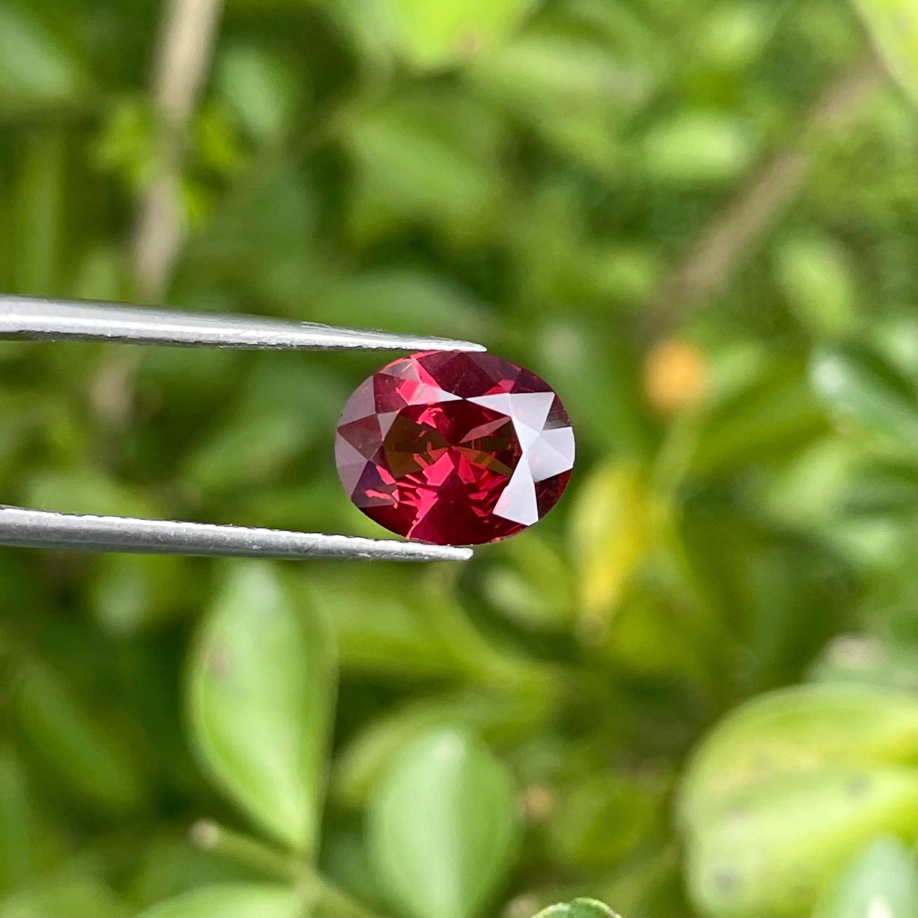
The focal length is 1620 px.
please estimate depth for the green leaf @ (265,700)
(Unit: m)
about 0.124 m
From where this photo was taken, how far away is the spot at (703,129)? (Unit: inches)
about 6.4 in
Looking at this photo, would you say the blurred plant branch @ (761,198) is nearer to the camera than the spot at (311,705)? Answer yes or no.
no
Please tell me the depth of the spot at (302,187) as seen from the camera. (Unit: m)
about 0.167 m
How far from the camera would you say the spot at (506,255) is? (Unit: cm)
about 18.5 cm
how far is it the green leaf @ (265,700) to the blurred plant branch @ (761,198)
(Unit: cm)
about 7.9 cm
